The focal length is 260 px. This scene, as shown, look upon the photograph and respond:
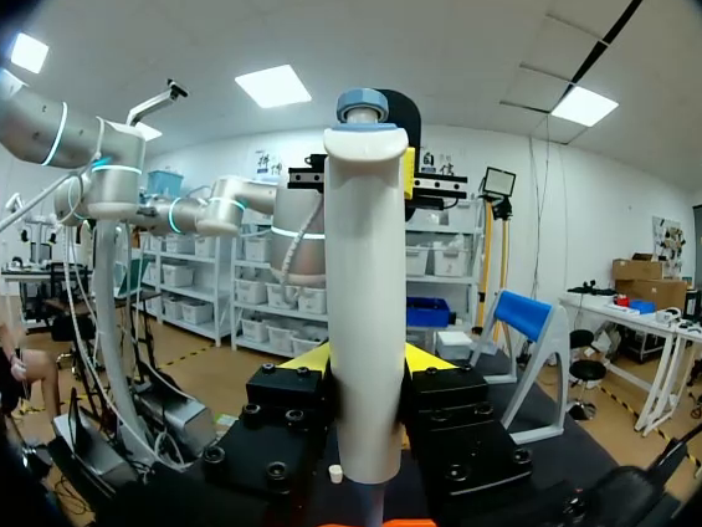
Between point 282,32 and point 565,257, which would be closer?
point 282,32

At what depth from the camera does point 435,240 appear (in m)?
2.425

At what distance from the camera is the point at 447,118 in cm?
240.0

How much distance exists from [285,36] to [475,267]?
2633 millimetres

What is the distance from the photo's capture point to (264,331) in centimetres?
254.6

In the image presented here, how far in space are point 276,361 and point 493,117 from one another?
337.6cm

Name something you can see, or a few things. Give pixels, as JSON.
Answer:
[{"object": "pipette", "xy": [368, 270]}]

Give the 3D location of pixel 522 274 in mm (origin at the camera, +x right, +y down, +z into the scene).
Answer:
(1830, 136, 2382)

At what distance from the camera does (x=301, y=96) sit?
7.147 feet

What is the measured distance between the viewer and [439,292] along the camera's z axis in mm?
2578

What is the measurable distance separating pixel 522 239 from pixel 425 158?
1.392 meters

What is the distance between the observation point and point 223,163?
3163 millimetres

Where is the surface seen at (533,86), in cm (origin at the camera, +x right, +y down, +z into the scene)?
(155.9, -152.3, 145.8)

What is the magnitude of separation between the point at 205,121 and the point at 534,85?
3.661m

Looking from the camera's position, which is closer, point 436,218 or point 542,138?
point 436,218

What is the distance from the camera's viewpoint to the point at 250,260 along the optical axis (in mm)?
2549

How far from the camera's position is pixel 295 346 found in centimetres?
222.7

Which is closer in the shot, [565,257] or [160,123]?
[565,257]
